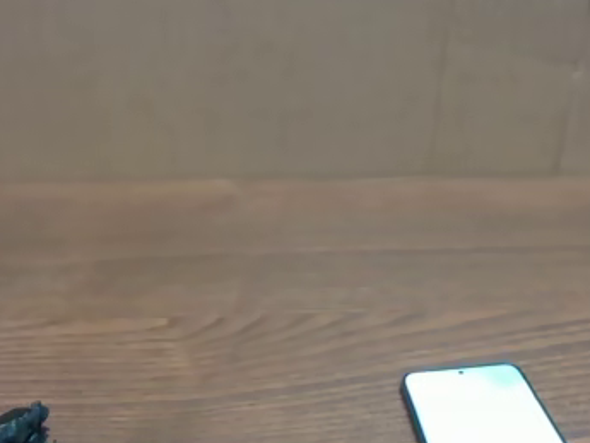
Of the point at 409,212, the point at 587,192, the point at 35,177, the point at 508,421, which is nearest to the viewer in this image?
the point at 508,421

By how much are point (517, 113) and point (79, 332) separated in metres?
0.489

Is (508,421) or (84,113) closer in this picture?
(508,421)

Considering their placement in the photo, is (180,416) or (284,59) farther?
(284,59)

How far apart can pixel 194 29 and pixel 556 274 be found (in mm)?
409

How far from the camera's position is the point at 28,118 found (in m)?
0.603

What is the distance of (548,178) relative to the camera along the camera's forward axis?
2.010 feet

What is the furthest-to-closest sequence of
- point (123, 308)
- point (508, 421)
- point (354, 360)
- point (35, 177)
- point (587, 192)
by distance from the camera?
1. point (35, 177)
2. point (587, 192)
3. point (123, 308)
4. point (354, 360)
5. point (508, 421)

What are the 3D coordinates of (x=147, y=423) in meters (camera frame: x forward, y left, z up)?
(0.313, 0.083, -0.115)

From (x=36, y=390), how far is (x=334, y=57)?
41.1 cm

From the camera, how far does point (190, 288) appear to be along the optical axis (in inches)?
17.05

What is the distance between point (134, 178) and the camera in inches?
24.67

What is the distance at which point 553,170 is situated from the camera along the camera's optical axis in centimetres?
63.1

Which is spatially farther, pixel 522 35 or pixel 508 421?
pixel 522 35

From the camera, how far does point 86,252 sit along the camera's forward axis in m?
0.485

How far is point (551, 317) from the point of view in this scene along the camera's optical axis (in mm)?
392

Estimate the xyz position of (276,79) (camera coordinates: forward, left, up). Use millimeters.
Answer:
(586, 19, 147)

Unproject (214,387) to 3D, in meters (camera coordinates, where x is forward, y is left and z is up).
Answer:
(0.337, 0.049, -0.101)

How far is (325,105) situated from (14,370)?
0.389m

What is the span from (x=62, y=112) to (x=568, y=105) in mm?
545

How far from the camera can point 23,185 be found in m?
0.617

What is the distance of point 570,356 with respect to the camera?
13.95 inches

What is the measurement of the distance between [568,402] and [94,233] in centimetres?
41.0
